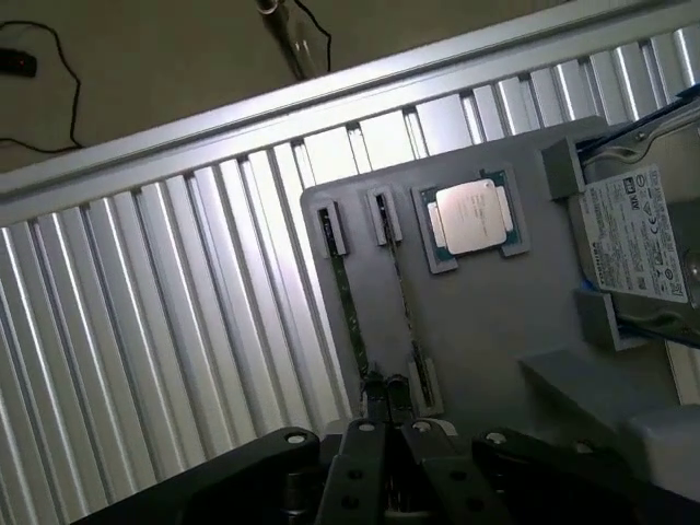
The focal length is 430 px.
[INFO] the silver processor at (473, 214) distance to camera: 266 millimetres
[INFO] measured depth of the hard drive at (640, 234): 201 millimetres
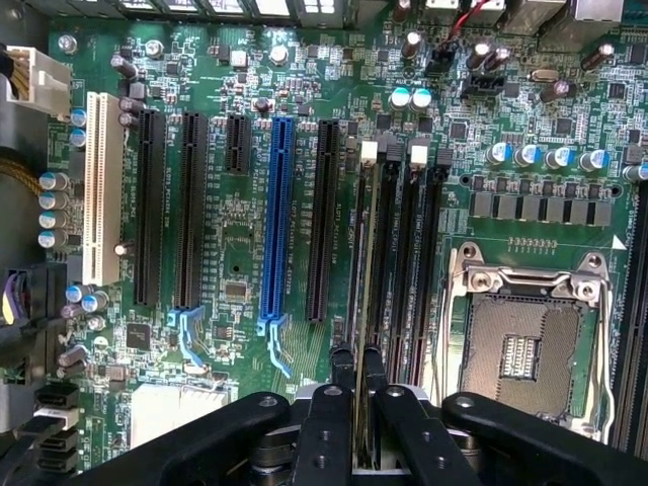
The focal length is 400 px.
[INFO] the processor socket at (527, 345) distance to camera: 182 millimetres
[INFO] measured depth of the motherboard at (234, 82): 183 millimetres
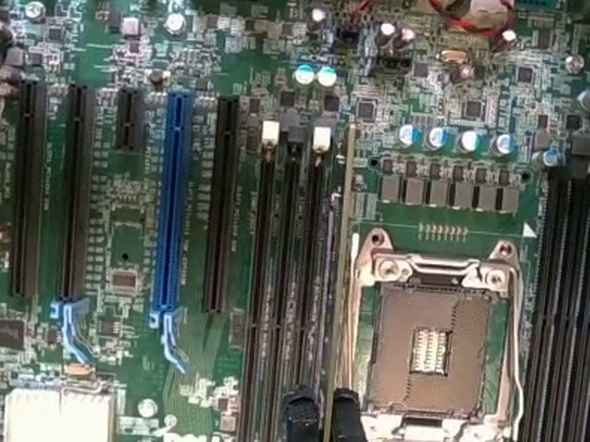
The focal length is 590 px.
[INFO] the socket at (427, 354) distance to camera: 257 millimetres
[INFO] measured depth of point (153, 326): 235 millimetres
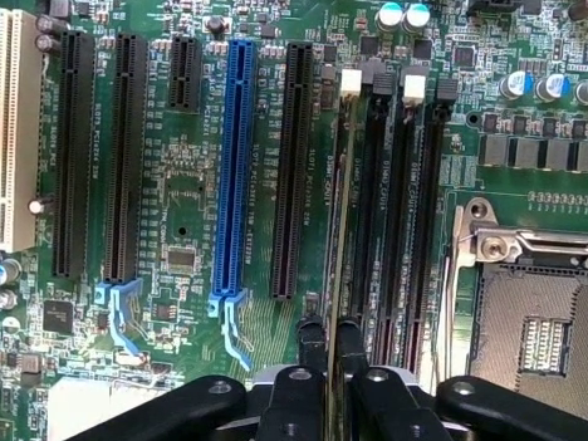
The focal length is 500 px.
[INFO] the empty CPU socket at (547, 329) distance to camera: 180 millimetres
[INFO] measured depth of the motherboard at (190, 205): 185 millimetres
